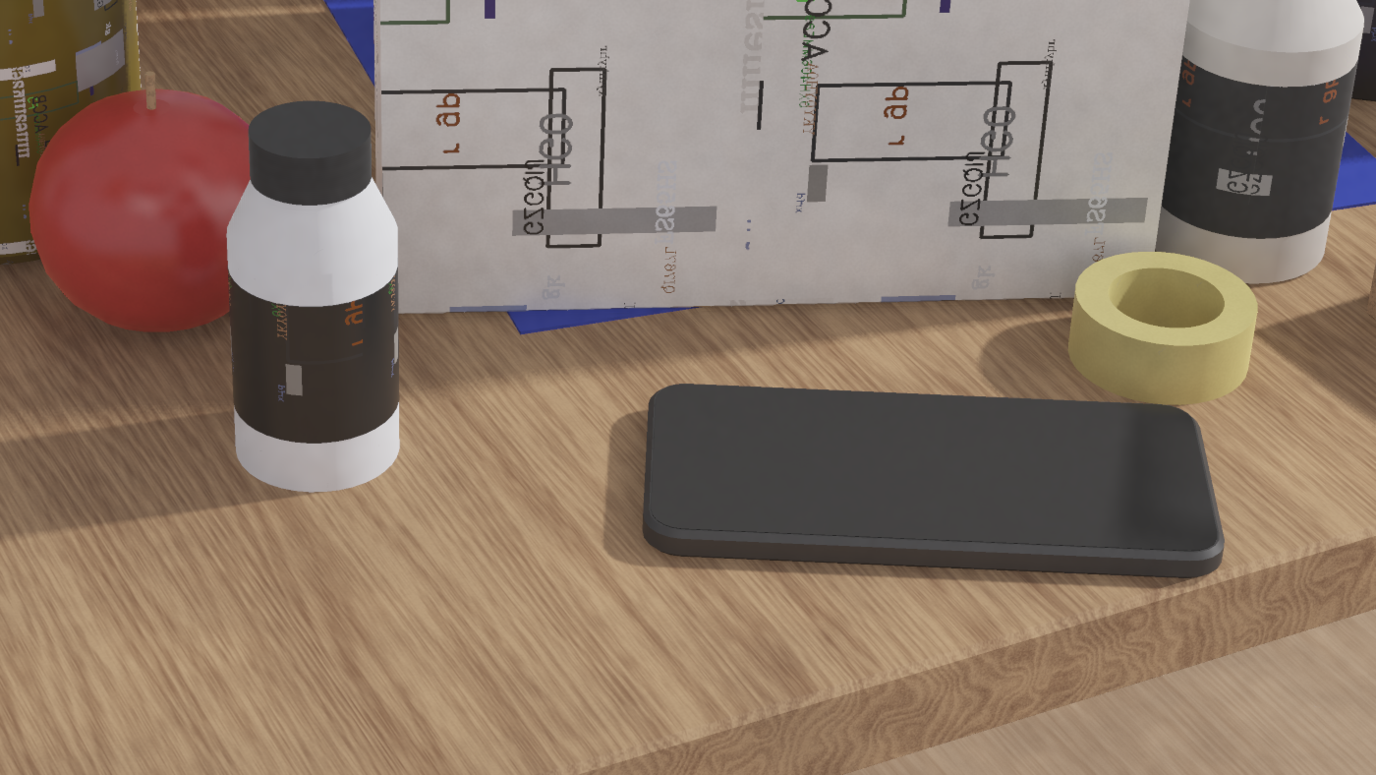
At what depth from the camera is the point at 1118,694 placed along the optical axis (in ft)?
6.505

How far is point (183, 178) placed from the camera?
2.740 ft

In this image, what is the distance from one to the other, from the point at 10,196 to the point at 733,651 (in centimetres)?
26.0

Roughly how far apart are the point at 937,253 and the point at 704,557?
0.469 feet

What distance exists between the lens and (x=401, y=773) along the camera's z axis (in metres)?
0.719

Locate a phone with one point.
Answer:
[929,481]

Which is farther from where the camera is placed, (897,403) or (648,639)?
(897,403)

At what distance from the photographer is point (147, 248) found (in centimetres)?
83.4

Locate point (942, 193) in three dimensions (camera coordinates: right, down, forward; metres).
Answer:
(0.071, -0.054, 0.882)

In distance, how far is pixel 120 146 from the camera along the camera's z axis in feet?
2.747

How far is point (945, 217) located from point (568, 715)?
0.216m

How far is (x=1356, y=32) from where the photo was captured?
34.98 inches

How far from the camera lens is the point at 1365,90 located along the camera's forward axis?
3.332 ft

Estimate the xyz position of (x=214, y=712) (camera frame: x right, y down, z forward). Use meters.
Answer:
(-0.110, 0.075, 0.735)

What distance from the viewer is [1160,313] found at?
2.936ft

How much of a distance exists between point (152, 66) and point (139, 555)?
26.5 centimetres

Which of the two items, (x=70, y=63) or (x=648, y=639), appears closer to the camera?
(x=648, y=639)
